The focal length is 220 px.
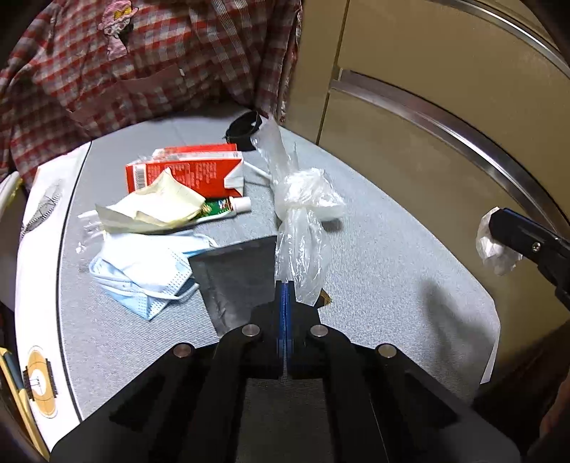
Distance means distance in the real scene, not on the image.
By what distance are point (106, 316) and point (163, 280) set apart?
0.215ft

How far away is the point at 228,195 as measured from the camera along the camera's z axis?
0.204 m

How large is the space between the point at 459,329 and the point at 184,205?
0.943 feet

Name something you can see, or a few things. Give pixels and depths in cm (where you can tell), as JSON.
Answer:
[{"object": "checked garment", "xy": [142, 64]}, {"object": "clear knotted plastic bag", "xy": [302, 228]}, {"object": "black cup", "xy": [245, 128], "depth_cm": 31.1}, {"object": "tissue", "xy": [495, 249]}, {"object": "dark grey pouch", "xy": [234, 274], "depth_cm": 14.8}, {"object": "grey mat", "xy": [392, 249], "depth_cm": 20.9}]

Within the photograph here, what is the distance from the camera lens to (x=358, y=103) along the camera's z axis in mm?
254

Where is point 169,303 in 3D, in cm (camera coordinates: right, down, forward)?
(-8.6, 5.3, 13.9)

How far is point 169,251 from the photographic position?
0.465 feet

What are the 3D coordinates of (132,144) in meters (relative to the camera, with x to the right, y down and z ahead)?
(-0.276, -0.156, 0.299)

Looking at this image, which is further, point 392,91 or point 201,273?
point 392,91

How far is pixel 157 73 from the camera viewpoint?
285 millimetres

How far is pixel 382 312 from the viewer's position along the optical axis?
15.9 centimetres

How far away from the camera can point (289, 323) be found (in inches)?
3.38

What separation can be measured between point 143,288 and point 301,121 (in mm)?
349

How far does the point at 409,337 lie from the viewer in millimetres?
144

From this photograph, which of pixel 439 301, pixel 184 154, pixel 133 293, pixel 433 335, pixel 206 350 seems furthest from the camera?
pixel 184 154

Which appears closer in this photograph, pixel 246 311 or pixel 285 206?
pixel 246 311

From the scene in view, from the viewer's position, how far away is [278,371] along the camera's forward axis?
6.4cm

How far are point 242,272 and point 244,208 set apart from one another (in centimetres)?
7.9
